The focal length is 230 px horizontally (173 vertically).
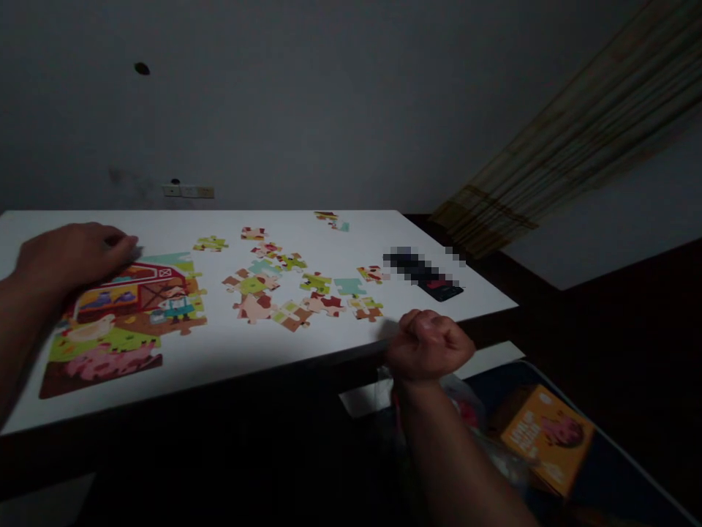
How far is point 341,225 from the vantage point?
578 millimetres

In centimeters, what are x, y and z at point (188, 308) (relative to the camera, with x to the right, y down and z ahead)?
(-22.9, 8.4, 27.9)

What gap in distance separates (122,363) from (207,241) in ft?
0.901

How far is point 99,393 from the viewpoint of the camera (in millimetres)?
182

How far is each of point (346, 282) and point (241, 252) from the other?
0.212m

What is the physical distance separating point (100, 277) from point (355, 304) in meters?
0.379

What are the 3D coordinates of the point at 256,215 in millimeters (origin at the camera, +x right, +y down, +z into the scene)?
(-230, -156, 514)

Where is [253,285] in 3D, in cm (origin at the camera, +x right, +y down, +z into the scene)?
(-16.0, 4.8, 34.4)

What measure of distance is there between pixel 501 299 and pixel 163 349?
0.600 metres

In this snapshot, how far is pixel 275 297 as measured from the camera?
34.5cm

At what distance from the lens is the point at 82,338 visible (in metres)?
0.207

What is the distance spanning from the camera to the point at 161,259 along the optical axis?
1.063ft

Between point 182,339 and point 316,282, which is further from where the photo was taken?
point 316,282

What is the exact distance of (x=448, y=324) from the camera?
27.7cm

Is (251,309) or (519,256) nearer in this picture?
(251,309)

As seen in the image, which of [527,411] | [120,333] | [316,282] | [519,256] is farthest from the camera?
[519,256]

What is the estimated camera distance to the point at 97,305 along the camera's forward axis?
0.238 m

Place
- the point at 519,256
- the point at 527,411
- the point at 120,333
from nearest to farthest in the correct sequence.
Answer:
the point at 120,333, the point at 527,411, the point at 519,256

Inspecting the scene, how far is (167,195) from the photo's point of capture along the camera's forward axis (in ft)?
3.370

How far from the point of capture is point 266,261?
398mm

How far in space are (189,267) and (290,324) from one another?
8.23 inches

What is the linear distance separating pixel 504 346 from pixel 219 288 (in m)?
0.884

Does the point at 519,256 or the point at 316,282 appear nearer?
the point at 316,282
